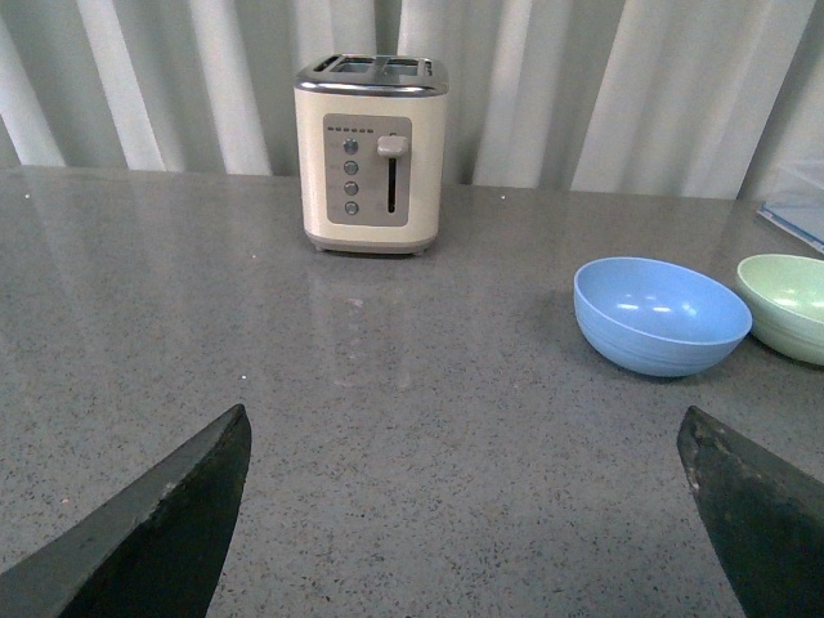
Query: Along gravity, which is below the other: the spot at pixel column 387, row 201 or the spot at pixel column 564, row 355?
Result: The spot at pixel column 564, row 355
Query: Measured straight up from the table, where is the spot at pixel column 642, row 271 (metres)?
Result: 0.047 meters
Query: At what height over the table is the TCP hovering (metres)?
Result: 0.175 meters
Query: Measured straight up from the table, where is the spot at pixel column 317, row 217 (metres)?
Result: 0.052 meters
